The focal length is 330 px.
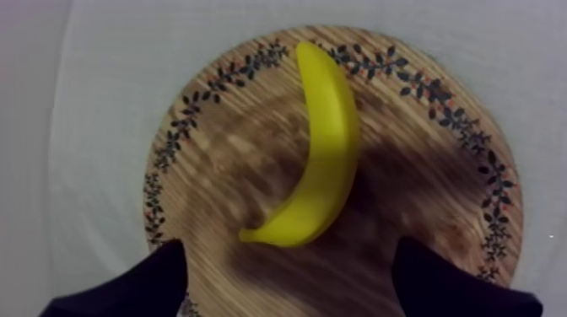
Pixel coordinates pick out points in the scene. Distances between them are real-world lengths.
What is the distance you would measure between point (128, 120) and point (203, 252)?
163 millimetres

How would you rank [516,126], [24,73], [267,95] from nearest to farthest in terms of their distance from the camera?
[516,126]
[267,95]
[24,73]

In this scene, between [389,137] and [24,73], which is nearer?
[389,137]

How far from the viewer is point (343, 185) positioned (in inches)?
8.74

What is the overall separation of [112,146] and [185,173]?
4.67 inches

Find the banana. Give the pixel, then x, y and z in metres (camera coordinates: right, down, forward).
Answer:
[325,143], at (0.028, -0.012, 0.218)

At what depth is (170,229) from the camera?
0.990 feet

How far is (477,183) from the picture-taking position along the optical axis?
0.202 meters

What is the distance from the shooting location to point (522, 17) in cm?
17.9

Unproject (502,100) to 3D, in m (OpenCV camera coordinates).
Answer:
(0.160, -0.045, 0.196)

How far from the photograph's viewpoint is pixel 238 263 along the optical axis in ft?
0.941

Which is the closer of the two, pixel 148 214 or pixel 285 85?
pixel 285 85

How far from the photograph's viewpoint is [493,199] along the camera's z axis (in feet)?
0.654

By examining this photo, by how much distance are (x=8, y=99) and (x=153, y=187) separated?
0.773 ft

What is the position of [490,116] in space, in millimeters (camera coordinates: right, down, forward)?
(146, -32, 195)

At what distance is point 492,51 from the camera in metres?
0.194

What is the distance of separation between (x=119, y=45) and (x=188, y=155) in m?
0.166

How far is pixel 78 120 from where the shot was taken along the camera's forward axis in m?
0.355
